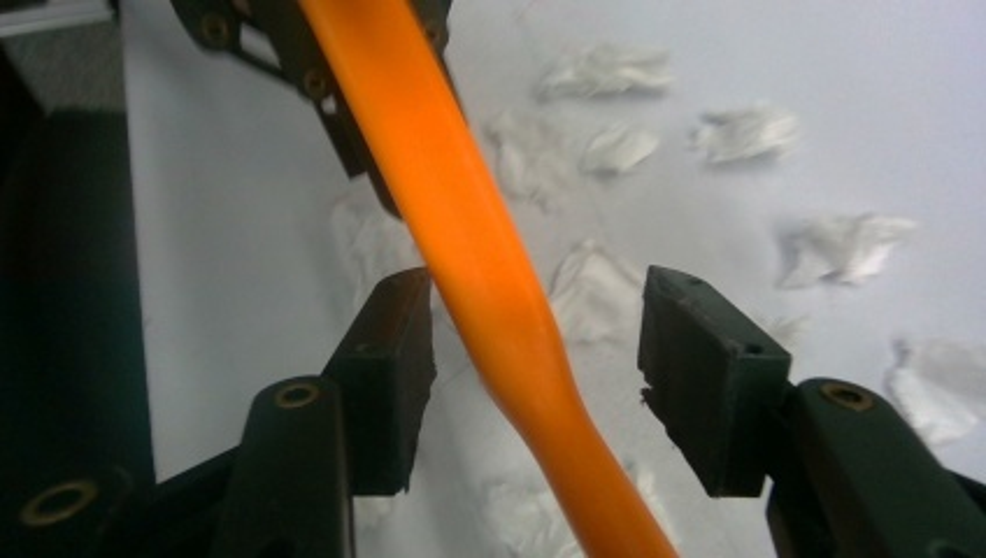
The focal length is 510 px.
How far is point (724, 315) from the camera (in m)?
0.08
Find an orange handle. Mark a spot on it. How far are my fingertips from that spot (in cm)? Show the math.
Where the fingertips would meet: pixel (531, 317), depth ≈ 11.2 cm
Orange handle: pixel (368, 29), depth ≈ 8.4 cm
Ahead = object depth − fingertip depth = 8.4 − 11.2 = -2.8 cm
Right of the fingertips ≈ -2.9 cm
Down from the fingertips ≈ -5.0 cm
Straight-line distance = √(ahead² + right² + down²) = √((-2.8)² + (-2.9)² + (-5.0)²) = 6.4 cm
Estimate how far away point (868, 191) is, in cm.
24.4
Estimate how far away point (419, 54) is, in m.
0.09
